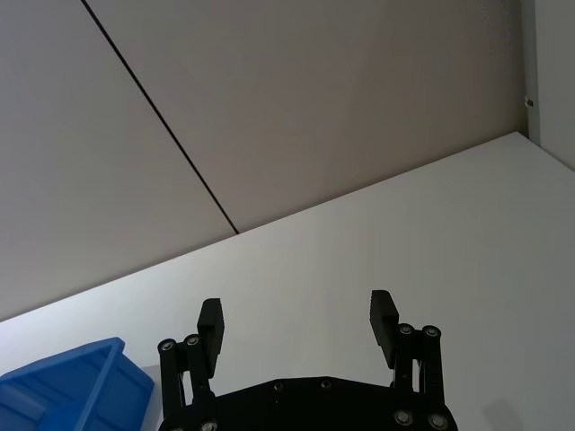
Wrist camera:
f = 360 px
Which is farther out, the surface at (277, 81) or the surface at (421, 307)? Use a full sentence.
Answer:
Seen from the camera, of the surface at (277, 81) and the surface at (421, 307) the further one is the surface at (277, 81).
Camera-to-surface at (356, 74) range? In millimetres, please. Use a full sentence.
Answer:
Relative to the camera, the surface at (356, 74) sits at a depth of 426 mm.
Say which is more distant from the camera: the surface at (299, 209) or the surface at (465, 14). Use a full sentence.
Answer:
Checking the surface at (299, 209) against the surface at (465, 14), the farther from the camera turns out to be the surface at (299, 209).
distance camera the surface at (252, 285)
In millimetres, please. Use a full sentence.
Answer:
From the look of it, the surface at (252, 285) is 452 mm from the camera.
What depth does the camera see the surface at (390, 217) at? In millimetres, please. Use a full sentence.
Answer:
The z-distance from the camera to the surface at (390, 217) is 439 mm.
